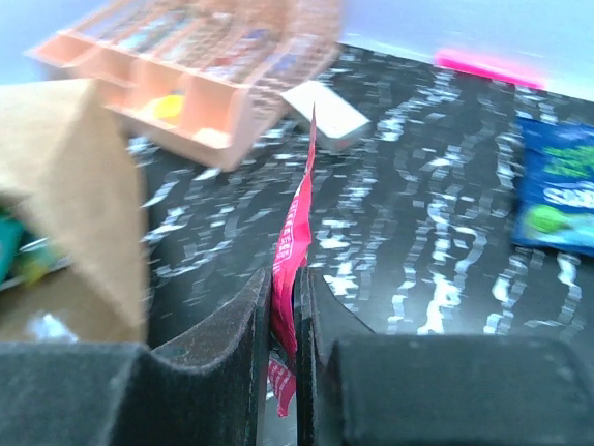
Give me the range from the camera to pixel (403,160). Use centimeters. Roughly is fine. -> 52
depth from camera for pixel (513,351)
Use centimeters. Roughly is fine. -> 3
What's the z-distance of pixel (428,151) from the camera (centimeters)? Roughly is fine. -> 52
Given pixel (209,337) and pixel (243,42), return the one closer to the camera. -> pixel (209,337)
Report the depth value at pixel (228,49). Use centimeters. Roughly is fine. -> 65
